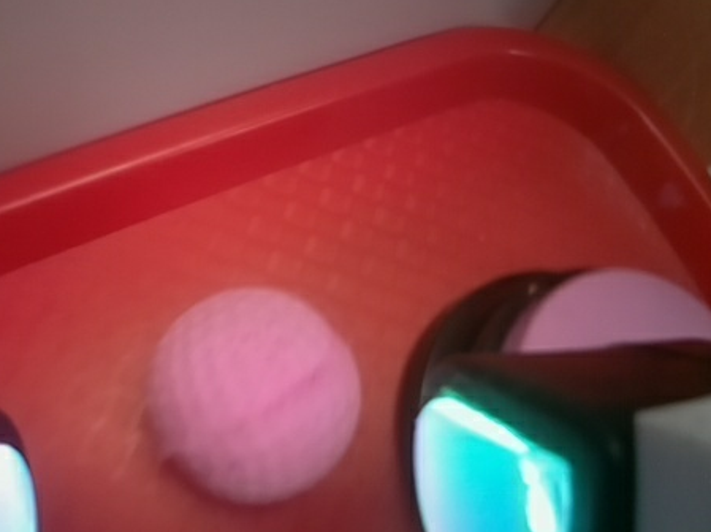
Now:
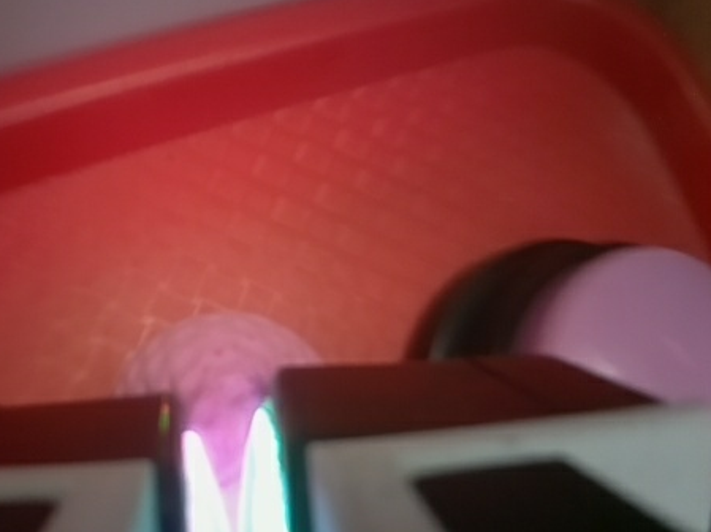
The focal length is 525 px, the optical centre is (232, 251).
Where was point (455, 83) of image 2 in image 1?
[425, 138]
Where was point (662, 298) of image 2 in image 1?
[625, 314]
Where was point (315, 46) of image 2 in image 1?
[294, 118]
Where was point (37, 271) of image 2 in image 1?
[60, 331]
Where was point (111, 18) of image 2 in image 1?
[116, 109]
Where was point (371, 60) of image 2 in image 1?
[346, 126]
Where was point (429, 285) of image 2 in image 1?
[417, 322]
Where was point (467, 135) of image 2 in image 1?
[441, 184]
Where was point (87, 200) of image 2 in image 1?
[102, 265]
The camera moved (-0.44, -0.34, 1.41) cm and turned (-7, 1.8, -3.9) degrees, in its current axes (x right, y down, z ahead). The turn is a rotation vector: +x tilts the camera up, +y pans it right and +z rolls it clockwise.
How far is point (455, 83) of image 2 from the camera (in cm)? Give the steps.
Match in image 1: (425, 138)
Lens distortion: small
Corrected for the turn = (425, 138) rotated by (7, -1.8, 3.9) degrees = (422, 84)
Parallax in x = 422 - 455 = -33 px
Pixels from centre = 422 - 232 = 190 px
Depth = (focal length * move right - pixels from centre * move ahead) / parallax = (525 * (-0.44) - 190 * 1.41) / (-33) = (-231 - 267.9) / (-33) = -498.9 / (-33) = 15.1 cm
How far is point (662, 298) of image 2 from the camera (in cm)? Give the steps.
Match in image 1: (625, 314)
Lens distortion: too large to triangulate
Depth ≈ 9.7 cm
